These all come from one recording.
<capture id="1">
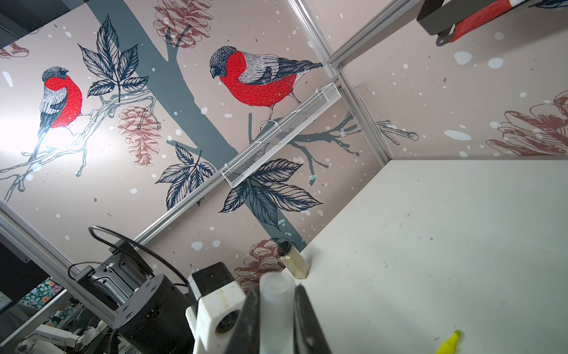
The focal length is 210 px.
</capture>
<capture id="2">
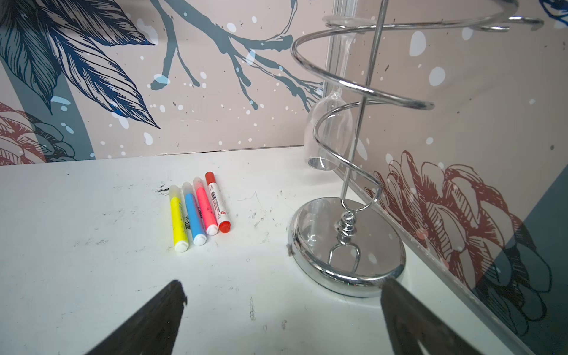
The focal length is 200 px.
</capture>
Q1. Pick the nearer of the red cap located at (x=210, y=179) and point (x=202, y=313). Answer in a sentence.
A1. It looks like point (x=202, y=313) is nearer.

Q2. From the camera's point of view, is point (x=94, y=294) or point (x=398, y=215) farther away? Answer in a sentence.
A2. Point (x=398, y=215) is the farther one.

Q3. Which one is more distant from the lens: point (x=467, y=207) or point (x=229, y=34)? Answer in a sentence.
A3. My answer is point (x=229, y=34).

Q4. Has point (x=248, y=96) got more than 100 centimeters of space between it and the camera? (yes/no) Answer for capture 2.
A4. No.

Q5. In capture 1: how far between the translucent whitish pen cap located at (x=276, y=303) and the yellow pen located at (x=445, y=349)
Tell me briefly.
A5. Looks like 37.8 centimeters.

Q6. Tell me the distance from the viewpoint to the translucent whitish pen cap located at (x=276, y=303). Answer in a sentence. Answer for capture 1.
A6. The depth is 8.3 centimeters.

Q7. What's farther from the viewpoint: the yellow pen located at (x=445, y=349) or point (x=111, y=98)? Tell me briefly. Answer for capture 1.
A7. Point (x=111, y=98).

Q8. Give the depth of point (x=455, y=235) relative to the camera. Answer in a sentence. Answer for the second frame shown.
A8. I'd estimate 28.5 centimeters.

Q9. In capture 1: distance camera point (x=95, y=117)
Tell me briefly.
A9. Roughly 58.6 centimeters from the viewpoint.

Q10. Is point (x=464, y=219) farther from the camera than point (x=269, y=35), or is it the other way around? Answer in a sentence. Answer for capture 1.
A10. Point (x=269, y=35) is the more distant one.

